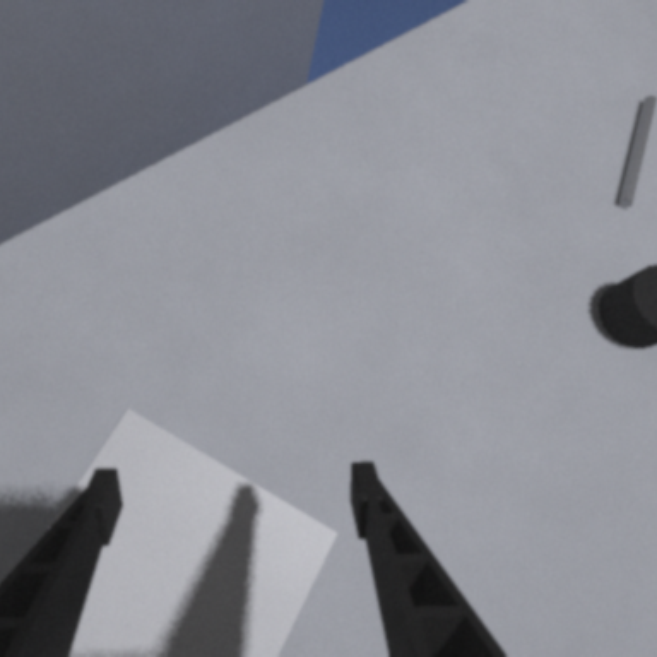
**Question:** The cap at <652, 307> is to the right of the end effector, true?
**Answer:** Yes.

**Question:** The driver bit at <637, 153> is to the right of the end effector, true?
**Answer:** Yes.

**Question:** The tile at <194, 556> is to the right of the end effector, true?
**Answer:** No.

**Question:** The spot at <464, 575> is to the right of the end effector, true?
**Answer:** Yes.

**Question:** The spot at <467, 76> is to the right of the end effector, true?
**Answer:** Yes.

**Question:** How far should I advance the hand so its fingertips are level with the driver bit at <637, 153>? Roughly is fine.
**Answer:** 19 centimeters or so.

